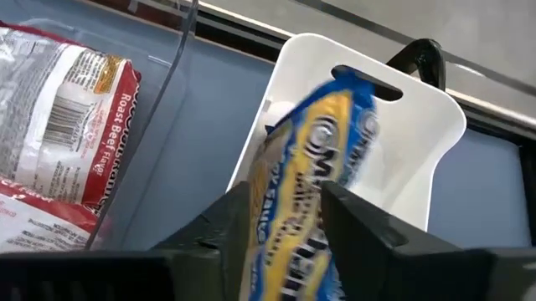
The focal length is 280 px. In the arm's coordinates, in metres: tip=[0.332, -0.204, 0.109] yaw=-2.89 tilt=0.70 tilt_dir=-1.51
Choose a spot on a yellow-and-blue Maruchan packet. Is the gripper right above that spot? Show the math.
Yellow-and-blue Maruchan packet: pixel (310, 181)
Spot straight below the gripper: (290, 197)
Offset right in the image ≈ 0.008 m
Offset up in the image ≈ 0.007 m
Image right, in the arm's axes = (cos(yaw), sin(yaw)) = (cos(-2.89), sin(-2.89)) = (-0.969, -0.249)
Image up, in the arm's axes = (-sin(yaw), cos(yaw)) = (0.249, -0.969)
Move = offset right × image right + offset up × image up = 0.008 × (-0.969, -0.249) + 0.007 × (0.249, -0.969) = (-0.006, -0.009) m
Goal = tip + move = (0.332, -0.204) + (-0.006, -0.009) = (0.326, -0.213) m
Distance to move = √((-0.006)² + (-0.009)²) = 0.011 m
Lined up (within 0.02 m)? 0.011 < 0.02, so yes
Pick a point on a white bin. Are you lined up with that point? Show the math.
White bin: pixel (419, 143)
Spot straight below the gripper: (290, 197)
Offset right in the image ≈ 0.115 m
Offset up in the image ≈ 0.053 m
Image right, in the arm's axes = (cos(yaw), sin(yaw)) = (cos(-2.89), sin(-2.89)) = (-0.969, -0.249)
Image up, in the arm's axes = (-sin(yaw), cos(yaw)) = (0.249, -0.969)
Move = offset right × image right + offset up × image up = 0.115 × (-0.969, -0.249) + 0.053 × (0.249, -0.969) = (-0.098, -0.080) m
Goal = tip + move = (0.332, -0.204) + (-0.098, -0.080) = (0.234, -0.284) m
Distance to move = √((-0.098)² + (-0.080)²) = 0.127 m
Lined up (within 0.02 m)? 0.127 ≥ 0.02, so no
